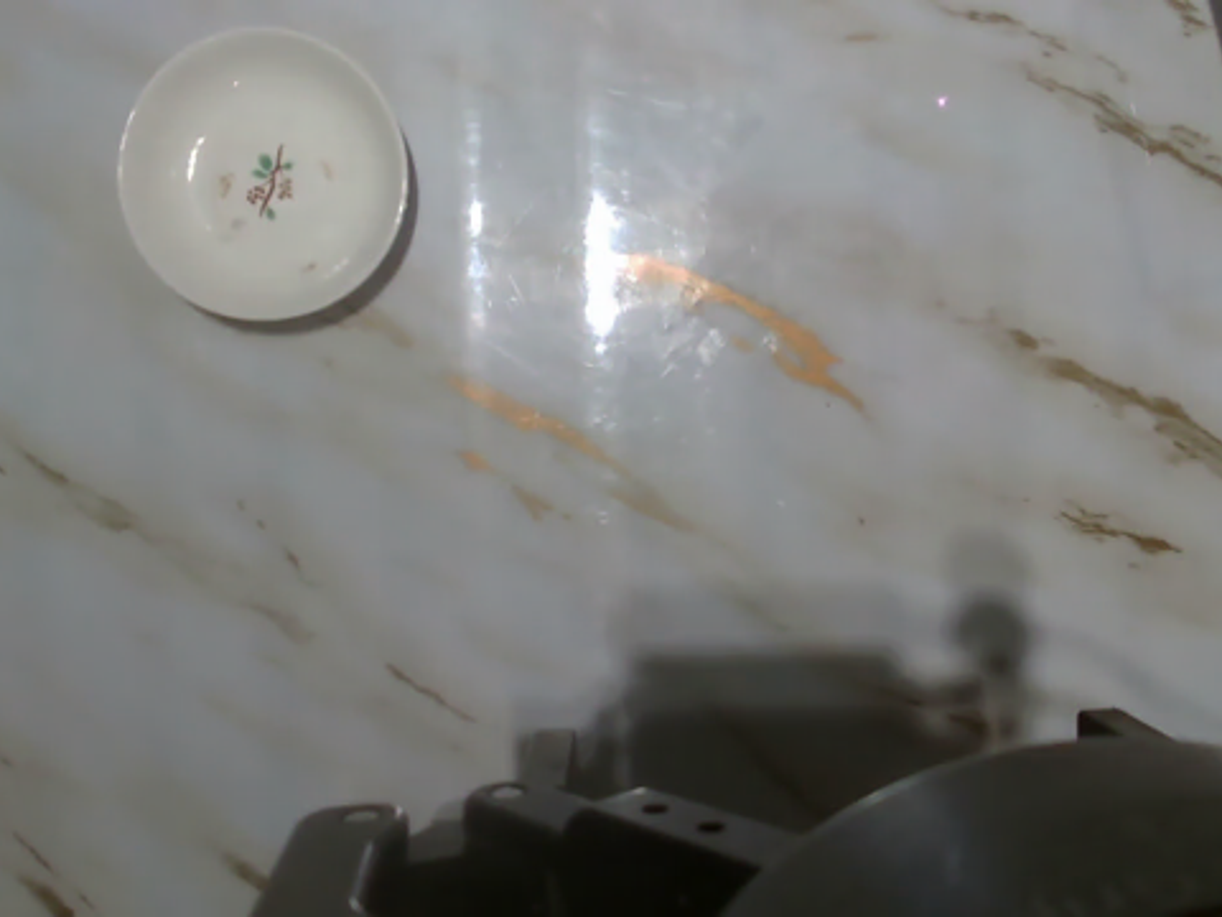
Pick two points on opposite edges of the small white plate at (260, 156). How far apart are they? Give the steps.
Actual size: about 10.1 cm
Edges: (129, 218), (399, 128)
Size in the image = sqrt((399 - 129)^2 + (218 - 128)^2) = 285 px
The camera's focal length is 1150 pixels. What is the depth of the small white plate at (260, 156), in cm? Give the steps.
Distance from the camera = focal length * actual size / size in the image = 1150 * 10.1 / 285 = 40.8 cm
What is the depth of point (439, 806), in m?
0.428
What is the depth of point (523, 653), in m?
0.429
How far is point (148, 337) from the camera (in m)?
0.426
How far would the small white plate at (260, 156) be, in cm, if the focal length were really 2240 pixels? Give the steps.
Distance from the camera = focal length * actual size / size in the image = 2240 * 10.1 / 285 = 79.4 cm
